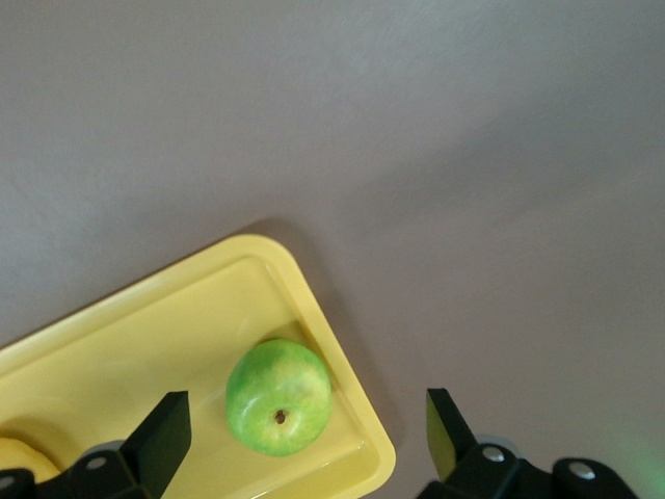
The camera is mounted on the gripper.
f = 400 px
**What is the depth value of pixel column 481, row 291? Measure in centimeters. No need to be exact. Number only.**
35

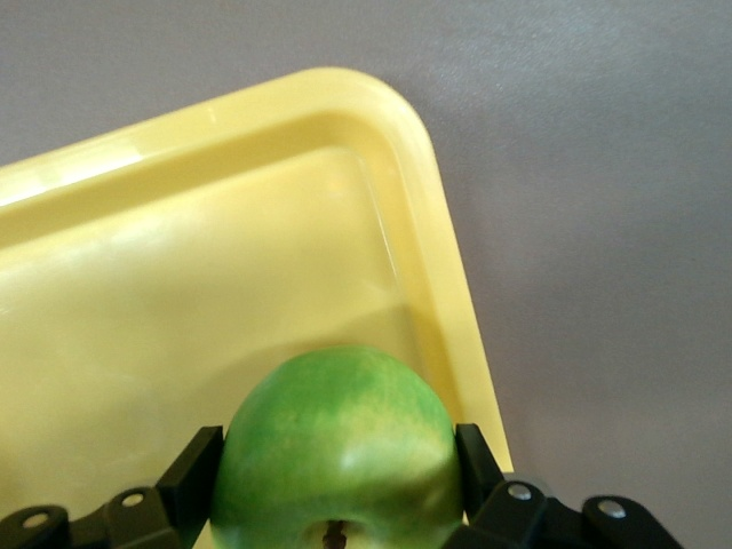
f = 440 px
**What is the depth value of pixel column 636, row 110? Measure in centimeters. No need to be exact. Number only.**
18

